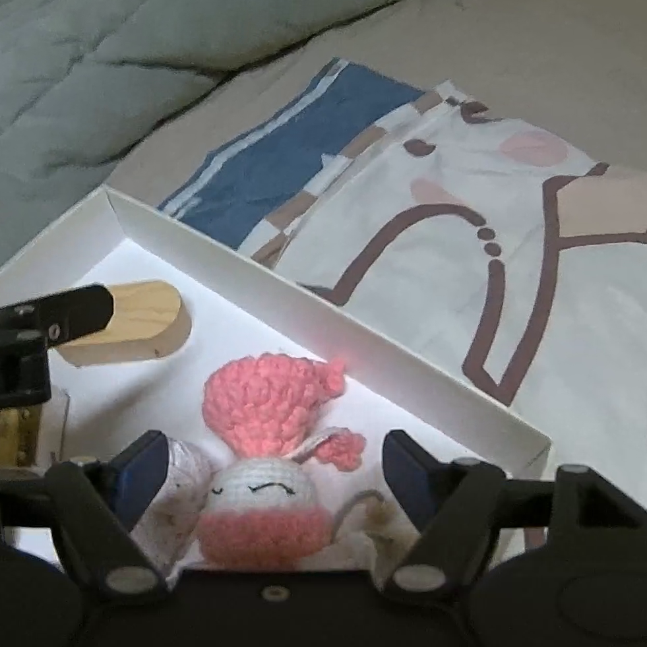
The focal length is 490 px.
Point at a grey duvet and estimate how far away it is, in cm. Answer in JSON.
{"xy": [37, 26], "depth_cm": 35.5}
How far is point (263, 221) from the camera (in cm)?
32.3
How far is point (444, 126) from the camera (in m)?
0.350
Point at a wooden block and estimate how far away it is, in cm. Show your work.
Position in the image: (144, 314)
Edges: (119, 283), (127, 362)
Apparent span = √((127 - 119)² + (362 - 283)²) = 79 px
Physical span ≈ 4.8 cm
Depth = focal length × physical span / apparent span = 490 × 4.8 / 79 = 29.8 cm
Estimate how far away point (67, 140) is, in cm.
36.8
